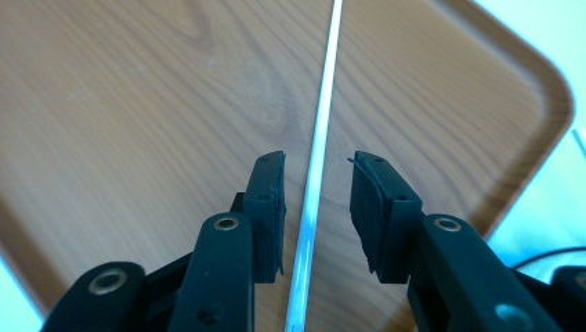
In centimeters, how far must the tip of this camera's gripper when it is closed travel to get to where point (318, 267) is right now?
4.3

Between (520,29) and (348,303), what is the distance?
0.675ft

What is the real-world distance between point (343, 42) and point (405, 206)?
130 millimetres

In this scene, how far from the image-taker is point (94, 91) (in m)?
0.15

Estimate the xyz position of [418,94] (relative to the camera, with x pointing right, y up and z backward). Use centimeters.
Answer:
(7.0, 4.0, -16.8)

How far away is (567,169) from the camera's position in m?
0.17

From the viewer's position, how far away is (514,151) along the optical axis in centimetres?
16.3

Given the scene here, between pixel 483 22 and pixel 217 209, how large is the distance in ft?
0.63

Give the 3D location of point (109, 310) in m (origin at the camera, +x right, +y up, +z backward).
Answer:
(-0.031, -0.024, -0.050)

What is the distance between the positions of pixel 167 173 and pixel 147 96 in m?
0.04

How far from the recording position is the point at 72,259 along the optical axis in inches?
4.84

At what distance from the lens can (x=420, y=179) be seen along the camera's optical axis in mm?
151

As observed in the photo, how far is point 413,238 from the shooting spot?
0.07m

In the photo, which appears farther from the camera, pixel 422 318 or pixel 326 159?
pixel 326 159

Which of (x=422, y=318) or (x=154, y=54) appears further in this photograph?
(x=154, y=54)

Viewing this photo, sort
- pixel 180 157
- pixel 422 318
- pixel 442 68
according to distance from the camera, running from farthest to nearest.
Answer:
1. pixel 442 68
2. pixel 180 157
3. pixel 422 318

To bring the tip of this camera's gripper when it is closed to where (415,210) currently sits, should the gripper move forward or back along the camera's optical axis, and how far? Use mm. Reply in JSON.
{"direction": "back", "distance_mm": 39}

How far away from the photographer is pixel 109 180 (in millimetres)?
135

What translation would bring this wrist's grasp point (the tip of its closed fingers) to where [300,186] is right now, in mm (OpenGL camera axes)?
(-5, -3, -31)

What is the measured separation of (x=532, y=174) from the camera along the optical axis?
0.15 metres

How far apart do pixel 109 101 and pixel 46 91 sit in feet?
0.10

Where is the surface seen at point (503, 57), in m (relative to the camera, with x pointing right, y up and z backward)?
(0.129, 0.066, -0.182)

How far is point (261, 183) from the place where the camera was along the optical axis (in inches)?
3.24

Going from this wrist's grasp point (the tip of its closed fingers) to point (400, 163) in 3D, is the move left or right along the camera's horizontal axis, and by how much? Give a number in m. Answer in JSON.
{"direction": "right", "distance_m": 0.046}

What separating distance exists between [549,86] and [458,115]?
2.42 inches

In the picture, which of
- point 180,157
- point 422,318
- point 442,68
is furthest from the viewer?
point 442,68
